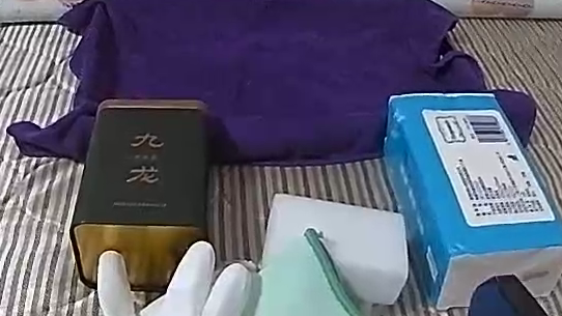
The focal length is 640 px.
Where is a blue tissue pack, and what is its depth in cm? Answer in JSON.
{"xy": [477, 191], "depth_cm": 37.6}
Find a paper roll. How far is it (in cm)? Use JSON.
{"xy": [537, 1], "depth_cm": 66.4}
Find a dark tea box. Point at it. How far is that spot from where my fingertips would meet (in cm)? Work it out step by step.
Where the fingertips would meet: pixel (203, 263), depth ≈ 13.1 cm
Dark tea box: pixel (148, 185), depth ≈ 37.9 cm
Forward = object depth − fingertip depth = 37.9 − 13.1 = 24.8 cm
Right of the fingertips ≈ -3.3 cm
Down from the fingertips ≈ 1.8 cm
Straight-line distance = √(forward² + right² + down²) = √(24.8² + (-3.3)² + 1.8²) = 25.1 cm
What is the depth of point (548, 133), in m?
0.516
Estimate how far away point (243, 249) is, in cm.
42.2
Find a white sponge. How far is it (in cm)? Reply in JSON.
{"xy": [342, 235], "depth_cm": 35.0}
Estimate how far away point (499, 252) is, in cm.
33.9
